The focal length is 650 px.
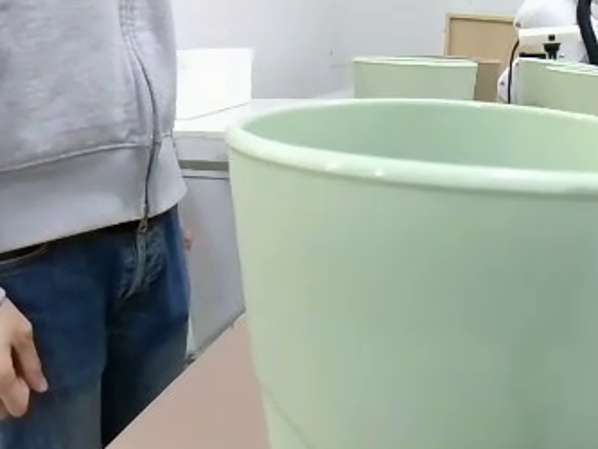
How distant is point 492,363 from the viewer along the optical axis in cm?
6.8

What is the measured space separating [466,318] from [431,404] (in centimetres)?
1.2

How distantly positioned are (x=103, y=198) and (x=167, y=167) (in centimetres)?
9.5

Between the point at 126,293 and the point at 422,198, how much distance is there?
0.657 metres

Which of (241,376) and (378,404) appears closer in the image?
(378,404)

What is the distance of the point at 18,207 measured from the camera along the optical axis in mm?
546

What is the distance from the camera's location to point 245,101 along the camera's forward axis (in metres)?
1.687

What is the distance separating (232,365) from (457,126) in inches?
10.11

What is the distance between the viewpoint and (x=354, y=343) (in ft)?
0.239

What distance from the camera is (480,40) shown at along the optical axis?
2.258 m

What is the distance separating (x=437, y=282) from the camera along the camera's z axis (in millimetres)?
65

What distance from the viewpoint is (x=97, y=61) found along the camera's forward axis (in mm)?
570

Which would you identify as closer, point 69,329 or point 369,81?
point 369,81

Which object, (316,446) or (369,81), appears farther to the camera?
(369,81)

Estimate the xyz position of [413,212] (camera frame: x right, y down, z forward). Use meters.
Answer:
(0.011, -0.001, 0.063)

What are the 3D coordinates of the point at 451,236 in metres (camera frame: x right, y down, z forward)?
(0.015, 0.001, 0.063)

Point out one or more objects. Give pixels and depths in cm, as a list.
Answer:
- mint cup (473, 392): 7.0 cm

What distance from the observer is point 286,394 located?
0.086 m
